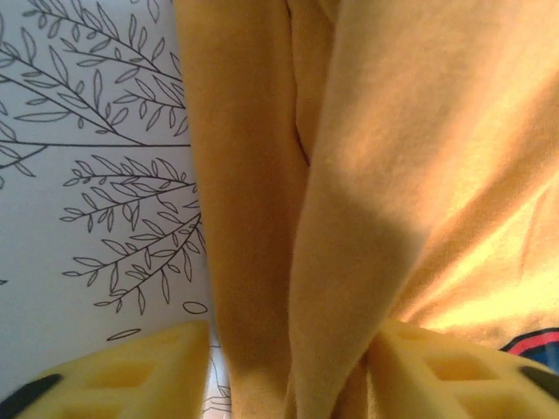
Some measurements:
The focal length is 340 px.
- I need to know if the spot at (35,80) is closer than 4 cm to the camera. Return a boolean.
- false
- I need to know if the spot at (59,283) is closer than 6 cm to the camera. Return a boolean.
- false
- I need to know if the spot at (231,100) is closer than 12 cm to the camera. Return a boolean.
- true
